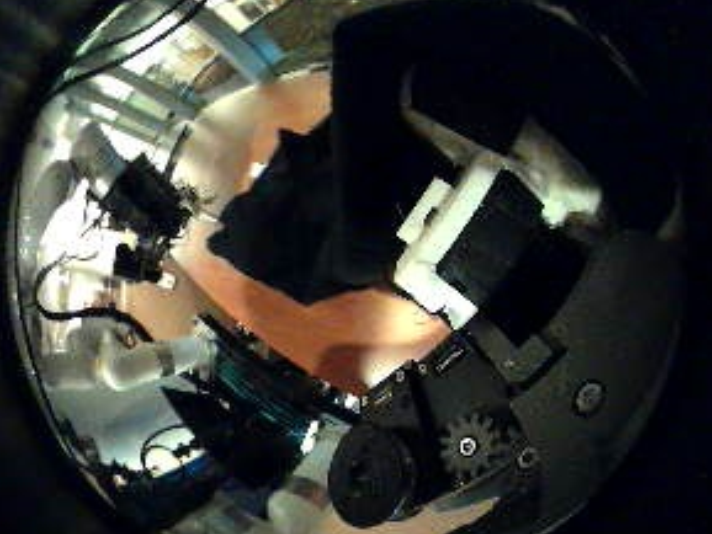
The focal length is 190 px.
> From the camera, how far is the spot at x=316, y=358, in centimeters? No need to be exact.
The camera is 27 centimeters from the spot at x=316, y=358.
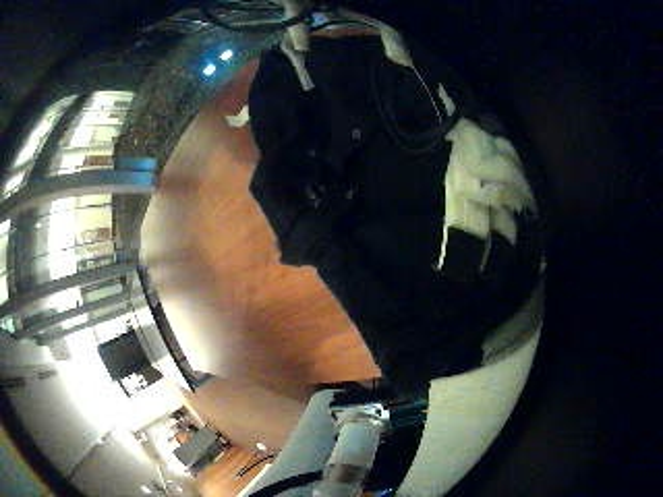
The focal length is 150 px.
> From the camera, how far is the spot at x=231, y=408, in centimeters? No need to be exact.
The camera is 220 centimeters from the spot at x=231, y=408.
